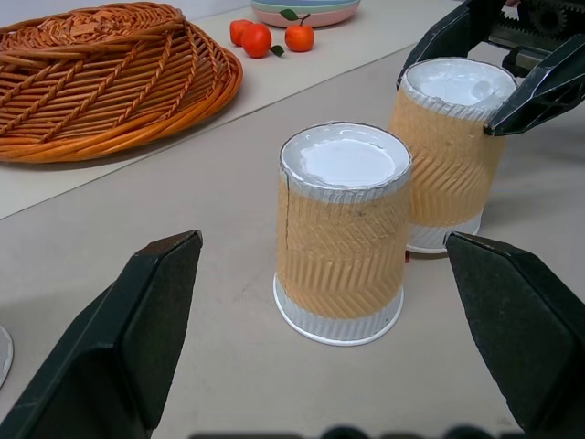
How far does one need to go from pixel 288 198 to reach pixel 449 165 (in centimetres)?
9.0

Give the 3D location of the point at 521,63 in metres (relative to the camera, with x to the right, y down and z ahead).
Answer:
(0.133, -0.092, 0.211)

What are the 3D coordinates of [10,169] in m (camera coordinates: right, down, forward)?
(-0.246, -0.044, 0.311)

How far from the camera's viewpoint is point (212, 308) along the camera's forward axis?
0.199 m

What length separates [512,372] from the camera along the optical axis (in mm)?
74

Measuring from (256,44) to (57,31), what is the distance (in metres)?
0.233

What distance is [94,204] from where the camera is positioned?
10.68 inches

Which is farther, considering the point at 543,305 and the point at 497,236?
the point at 497,236

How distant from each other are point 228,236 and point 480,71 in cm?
17.4

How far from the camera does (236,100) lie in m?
0.400

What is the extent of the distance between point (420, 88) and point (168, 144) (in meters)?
0.232

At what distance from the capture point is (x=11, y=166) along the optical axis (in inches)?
12.39

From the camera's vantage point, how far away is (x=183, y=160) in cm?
31.0

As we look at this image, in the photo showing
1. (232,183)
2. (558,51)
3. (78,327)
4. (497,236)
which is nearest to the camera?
(78,327)

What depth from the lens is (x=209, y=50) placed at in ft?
1.239

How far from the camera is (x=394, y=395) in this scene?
15.8 centimetres

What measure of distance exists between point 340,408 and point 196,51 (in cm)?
33.6

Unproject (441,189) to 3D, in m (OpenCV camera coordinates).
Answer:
(0.081, -0.017, 0.199)

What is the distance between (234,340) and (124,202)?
0.491 ft

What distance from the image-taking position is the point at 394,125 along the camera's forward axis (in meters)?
0.205

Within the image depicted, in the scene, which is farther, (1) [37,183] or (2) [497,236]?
(1) [37,183]

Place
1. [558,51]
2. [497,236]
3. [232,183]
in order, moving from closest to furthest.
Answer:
[558,51]
[497,236]
[232,183]

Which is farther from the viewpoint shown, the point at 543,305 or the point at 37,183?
the point at 37,183
